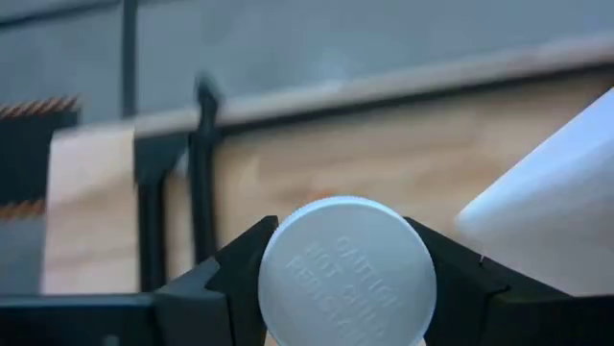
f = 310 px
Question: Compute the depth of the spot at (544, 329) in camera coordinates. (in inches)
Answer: 1.8

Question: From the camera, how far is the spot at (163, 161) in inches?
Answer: 14.0

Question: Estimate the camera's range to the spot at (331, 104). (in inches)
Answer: 14.4

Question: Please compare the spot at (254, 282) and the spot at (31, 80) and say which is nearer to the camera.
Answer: spot at (254, 282)

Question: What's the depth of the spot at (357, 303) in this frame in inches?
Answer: 3.0

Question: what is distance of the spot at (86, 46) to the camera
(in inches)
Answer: 50.0

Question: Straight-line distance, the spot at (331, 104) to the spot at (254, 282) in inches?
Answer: 12.3

